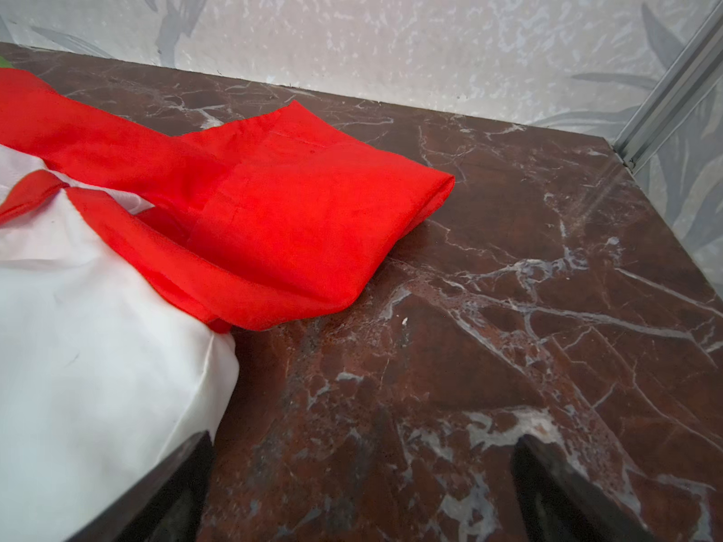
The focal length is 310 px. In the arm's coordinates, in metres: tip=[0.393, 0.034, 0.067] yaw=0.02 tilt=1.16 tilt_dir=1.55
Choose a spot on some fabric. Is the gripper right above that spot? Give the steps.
Fabric: pixel (265, 238)
Spot straight below the gripper: (343, 479)
Offset right in the image ≈ -0.054 m
Offset up in the image ≈ 0.118 m
Image right, in the arm's axes = (cos(yaw), sin(yaw)) = (cos(0.02), sin(0.02)) = (1.000, 0.020)
Image up, in the arm's axes = (-sin(yaw), cos(yaw)) = (-0.020, 1.000)
Move = offset right × image right + offset up × image up = -0.054 × (1.000, 0.020) + 0.118 × (-0.020, 1.000) = (-0.056, 0.117) m
New position = tip + move = (0.393, 0.034) + (-0.056, 0.117) = (0.337, 0.151) m
Distance to move = √((-0.056)² + 0.117²) = 0.130 m
Lined up (within 0.02 m)? 0.130 ≥ 0.02, so no
